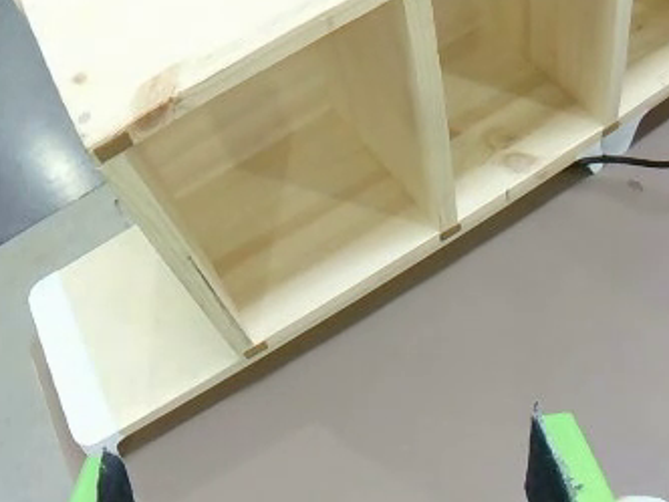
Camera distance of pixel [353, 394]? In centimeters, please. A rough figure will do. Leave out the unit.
63
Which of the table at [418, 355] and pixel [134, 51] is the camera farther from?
table at [418, 355]
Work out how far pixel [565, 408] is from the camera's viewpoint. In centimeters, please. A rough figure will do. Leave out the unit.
58
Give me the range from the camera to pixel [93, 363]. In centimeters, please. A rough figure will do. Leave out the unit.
62
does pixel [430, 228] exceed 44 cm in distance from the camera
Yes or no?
Yes.
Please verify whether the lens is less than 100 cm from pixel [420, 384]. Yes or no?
Yes.
